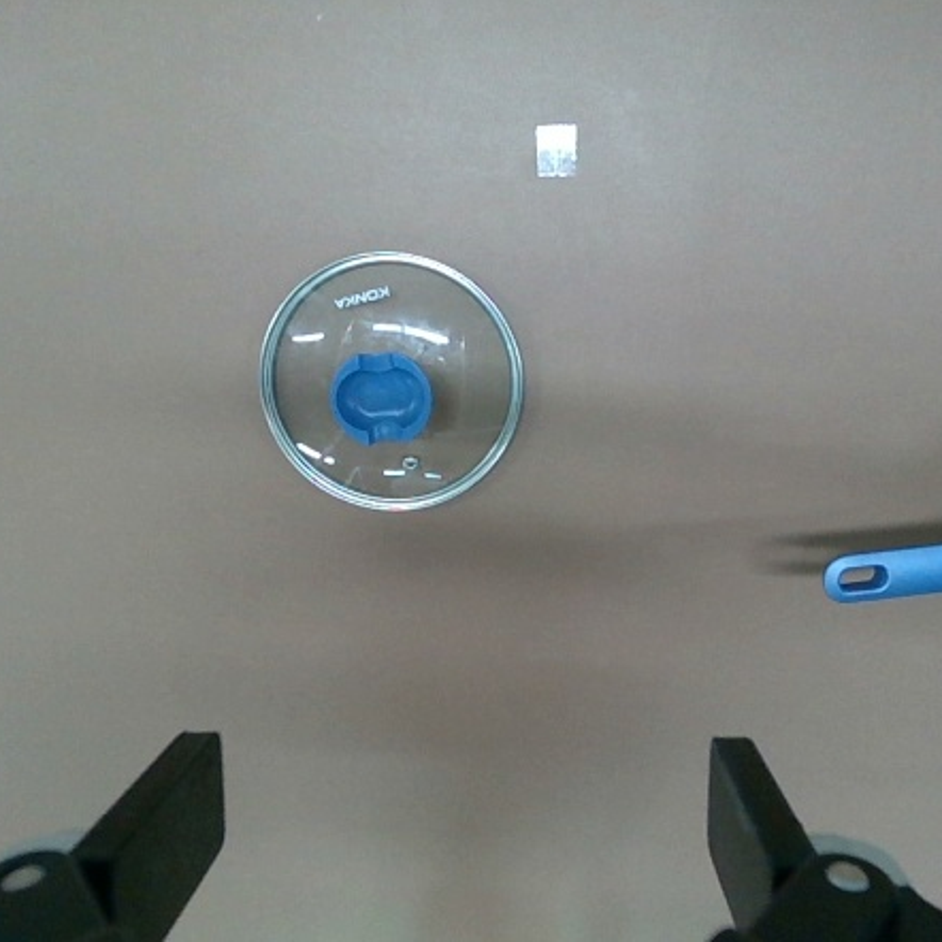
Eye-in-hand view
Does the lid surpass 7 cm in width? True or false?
true
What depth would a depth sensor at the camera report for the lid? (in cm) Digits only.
49.4
